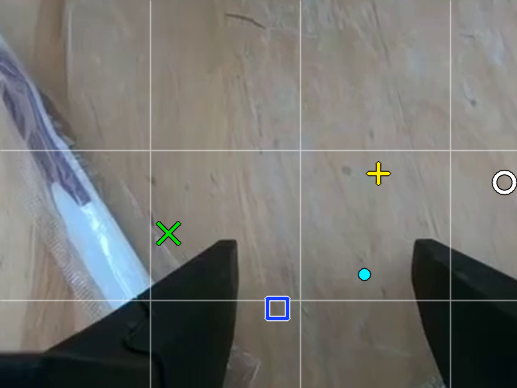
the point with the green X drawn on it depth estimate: 12.3 cm
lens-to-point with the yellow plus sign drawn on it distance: 12.0 cm
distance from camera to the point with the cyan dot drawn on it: 11.4 cm
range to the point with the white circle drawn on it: 11.5 cm
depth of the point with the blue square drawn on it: 11.5 cm
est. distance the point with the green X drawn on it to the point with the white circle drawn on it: 8.6 cm
